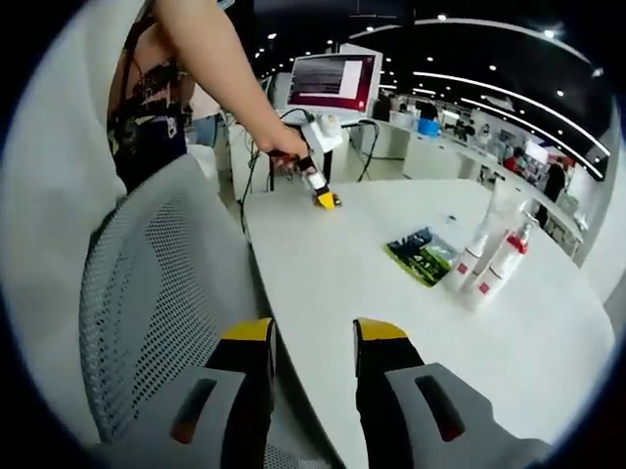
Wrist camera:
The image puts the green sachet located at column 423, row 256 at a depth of 34 centimeters.
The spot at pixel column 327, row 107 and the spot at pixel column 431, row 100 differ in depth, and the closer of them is the spot at pixel column 327, row 107.
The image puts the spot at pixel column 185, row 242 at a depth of 19 centimeters.
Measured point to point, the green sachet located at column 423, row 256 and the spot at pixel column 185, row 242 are 37 centimeters apart.
